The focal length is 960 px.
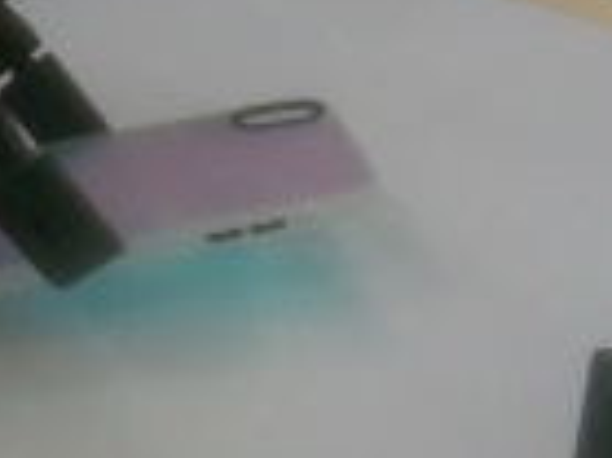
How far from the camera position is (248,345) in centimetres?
29.8

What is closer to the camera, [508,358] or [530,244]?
[508,358]

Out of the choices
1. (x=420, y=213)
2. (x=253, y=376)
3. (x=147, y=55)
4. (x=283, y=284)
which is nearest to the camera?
(x=253, y=376)

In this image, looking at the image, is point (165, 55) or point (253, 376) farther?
point (165, 55)

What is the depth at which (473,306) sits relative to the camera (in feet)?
1.045

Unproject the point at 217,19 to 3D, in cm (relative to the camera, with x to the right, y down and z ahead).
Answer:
(-4.8, -10.9, 51.7)

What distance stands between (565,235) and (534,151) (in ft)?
0.195

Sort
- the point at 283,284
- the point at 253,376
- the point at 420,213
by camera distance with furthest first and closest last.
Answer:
the point at 420,213, the point at 283,284, the point at 253,376

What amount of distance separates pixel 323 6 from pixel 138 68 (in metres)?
0.115

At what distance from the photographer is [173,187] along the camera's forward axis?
1.014 ft

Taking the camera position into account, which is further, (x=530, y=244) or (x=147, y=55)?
(x=147, y=55)

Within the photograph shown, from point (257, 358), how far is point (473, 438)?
67 millimetres

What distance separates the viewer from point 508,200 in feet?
1.221

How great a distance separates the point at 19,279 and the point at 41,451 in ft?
0.193

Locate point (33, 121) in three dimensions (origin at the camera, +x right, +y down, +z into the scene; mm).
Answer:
(-97, -39, 336)

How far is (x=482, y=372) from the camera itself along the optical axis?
11.45 inches

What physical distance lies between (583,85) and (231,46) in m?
0.162

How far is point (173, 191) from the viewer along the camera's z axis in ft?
1.009

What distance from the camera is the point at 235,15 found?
0.520 meters

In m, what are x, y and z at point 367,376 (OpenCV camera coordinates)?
(0.017, 0.044, 0.288)

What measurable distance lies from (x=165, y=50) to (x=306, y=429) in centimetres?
27.1

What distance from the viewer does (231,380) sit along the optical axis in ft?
0.928

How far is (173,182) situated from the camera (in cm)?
31.1
